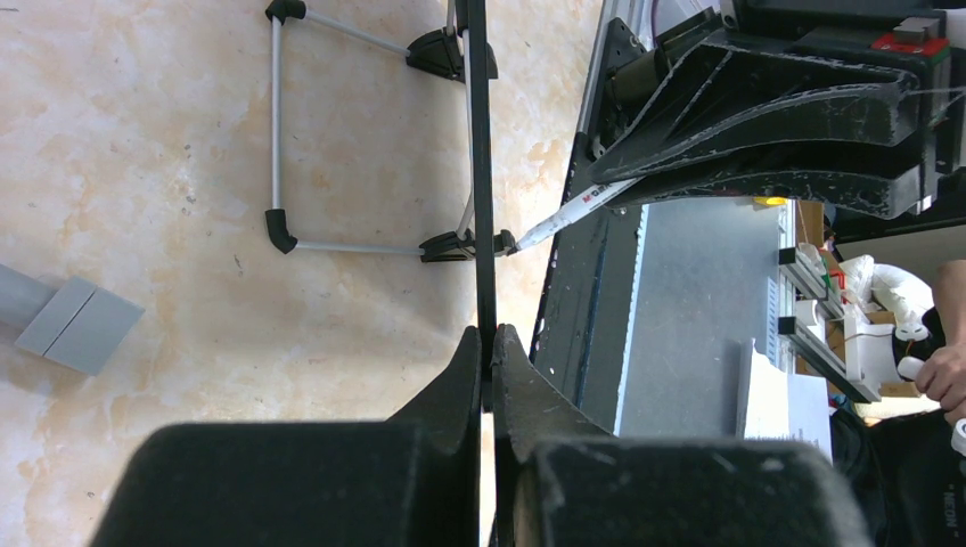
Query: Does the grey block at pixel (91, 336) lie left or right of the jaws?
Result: Left.
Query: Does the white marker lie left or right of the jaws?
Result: Right.
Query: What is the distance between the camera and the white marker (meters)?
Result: 0.236 m.
